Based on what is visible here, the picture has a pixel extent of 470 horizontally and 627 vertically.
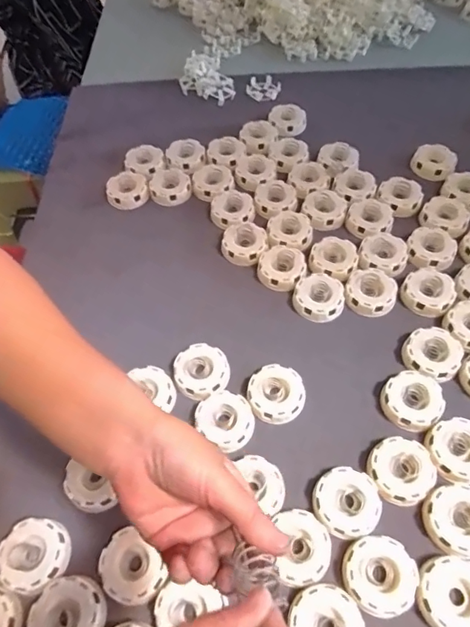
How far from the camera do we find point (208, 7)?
3.468ft

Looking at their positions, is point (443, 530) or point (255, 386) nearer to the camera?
point (443, 530)

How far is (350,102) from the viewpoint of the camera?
43.26 inches

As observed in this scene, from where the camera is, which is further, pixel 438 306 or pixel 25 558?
pixel 438 306

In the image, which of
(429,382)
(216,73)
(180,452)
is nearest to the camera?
(180,452)

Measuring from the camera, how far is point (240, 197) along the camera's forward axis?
0.71 metres

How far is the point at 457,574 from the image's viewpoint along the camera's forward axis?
17.02 inches

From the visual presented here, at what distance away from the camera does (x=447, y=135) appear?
0.97 m

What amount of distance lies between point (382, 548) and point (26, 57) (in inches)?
72.38

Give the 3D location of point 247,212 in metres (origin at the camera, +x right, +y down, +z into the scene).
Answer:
(0.020, -0.154, 0.699)

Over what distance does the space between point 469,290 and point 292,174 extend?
0.32m

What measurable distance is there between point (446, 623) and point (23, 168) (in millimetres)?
1187

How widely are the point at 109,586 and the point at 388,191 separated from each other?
2.092ft

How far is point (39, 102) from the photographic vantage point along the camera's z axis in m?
1.27

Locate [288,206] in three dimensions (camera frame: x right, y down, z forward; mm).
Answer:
(82, -164, 701)

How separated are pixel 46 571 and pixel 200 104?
2.626 feet

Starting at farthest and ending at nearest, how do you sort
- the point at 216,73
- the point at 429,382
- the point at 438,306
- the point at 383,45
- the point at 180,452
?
the point at 383,45
the point at 216,73
the point at 438,306
the point at 429,382
the point at 180,452

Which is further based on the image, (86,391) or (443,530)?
(443,530)

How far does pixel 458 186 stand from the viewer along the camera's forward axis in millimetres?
709

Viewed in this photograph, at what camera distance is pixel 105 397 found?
0.913ft

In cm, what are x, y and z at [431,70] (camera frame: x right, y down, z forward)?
(39.6, -49.0, 92.9)

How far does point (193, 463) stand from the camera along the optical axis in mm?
263

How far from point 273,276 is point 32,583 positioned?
0.44 meters
